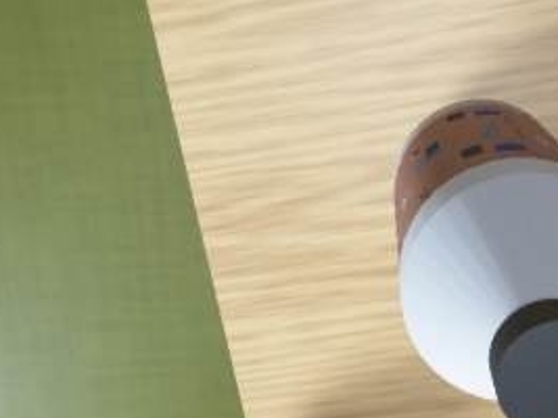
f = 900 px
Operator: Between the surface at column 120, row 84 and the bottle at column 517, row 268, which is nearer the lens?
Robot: the bottle at column 517, row 268
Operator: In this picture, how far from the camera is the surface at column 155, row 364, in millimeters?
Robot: 410 mm
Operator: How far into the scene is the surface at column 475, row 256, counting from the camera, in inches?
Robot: 9.0 in
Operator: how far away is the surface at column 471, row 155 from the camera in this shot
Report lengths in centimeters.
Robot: 27.4 cm
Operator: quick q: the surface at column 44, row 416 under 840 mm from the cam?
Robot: yes
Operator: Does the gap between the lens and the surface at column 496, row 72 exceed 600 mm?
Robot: no
